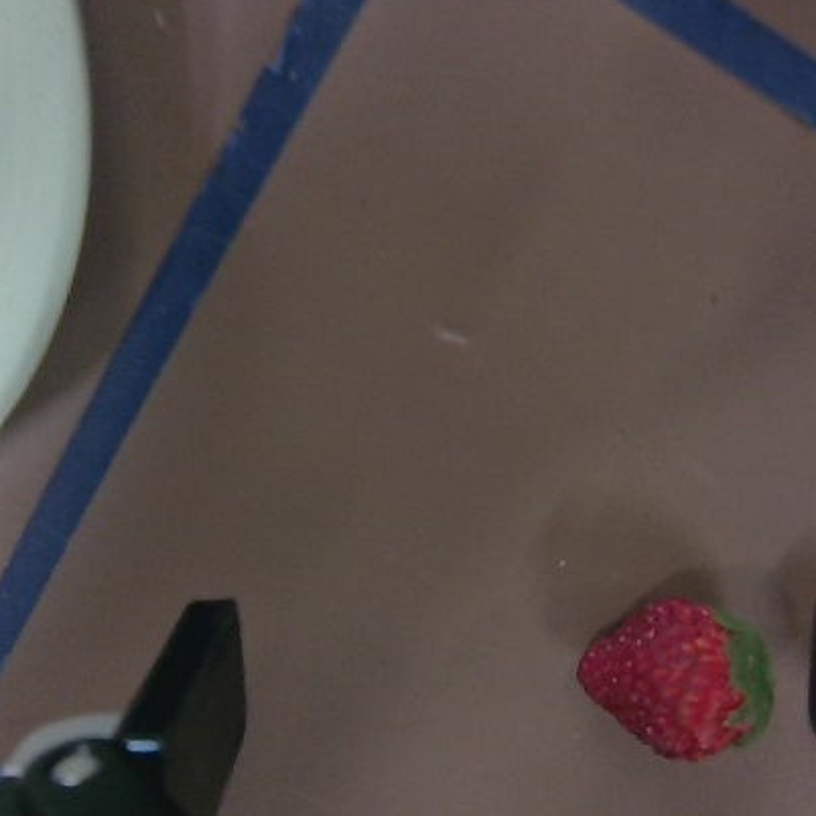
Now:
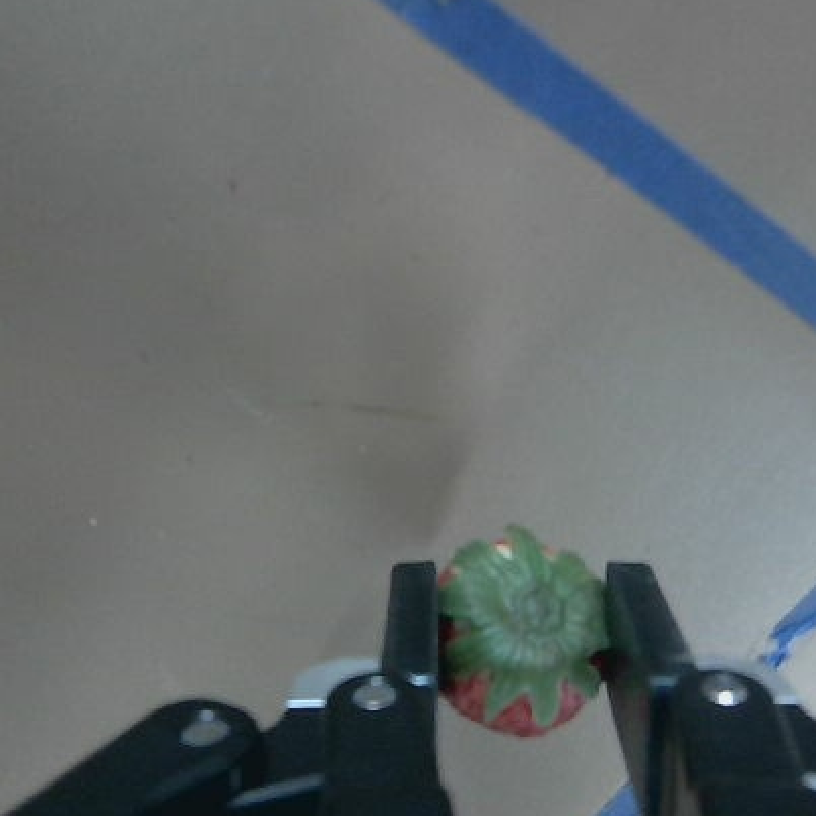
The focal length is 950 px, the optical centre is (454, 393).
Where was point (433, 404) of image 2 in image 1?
out of view
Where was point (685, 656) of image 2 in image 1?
on the gripper
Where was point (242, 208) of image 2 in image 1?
[721, 321]
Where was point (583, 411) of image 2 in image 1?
out of view
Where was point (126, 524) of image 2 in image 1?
[591, 574]
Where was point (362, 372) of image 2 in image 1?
[803, 454]
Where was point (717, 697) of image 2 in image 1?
on the gripper
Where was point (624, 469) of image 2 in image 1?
out of view
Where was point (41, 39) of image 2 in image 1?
[584, 198]
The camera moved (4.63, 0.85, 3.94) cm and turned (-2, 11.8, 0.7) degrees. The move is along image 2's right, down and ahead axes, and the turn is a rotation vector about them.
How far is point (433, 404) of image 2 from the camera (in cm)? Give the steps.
In image 1: out of view, so can't triangulate
Depth by eye ≈ 17.1 cm
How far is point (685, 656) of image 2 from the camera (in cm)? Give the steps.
In image 1: it moves with the camera, so can't triangulate
Depth by eye ≈ 12.4 cm
